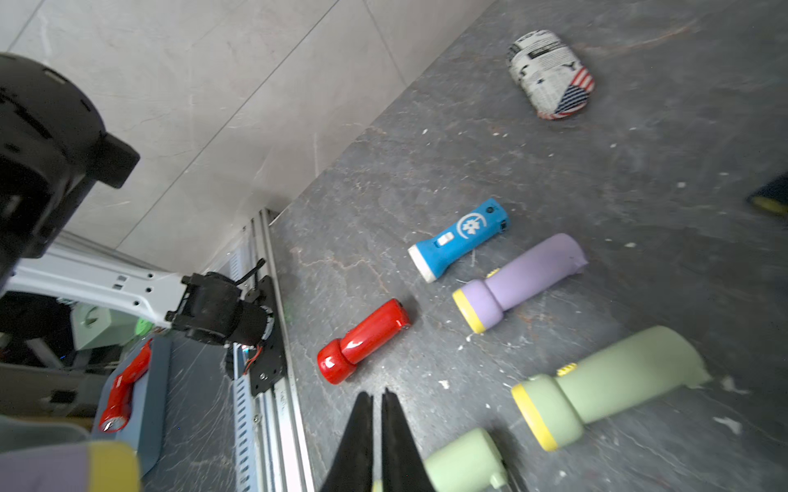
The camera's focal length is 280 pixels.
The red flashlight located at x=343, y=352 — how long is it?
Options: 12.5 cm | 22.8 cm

12.5 cm

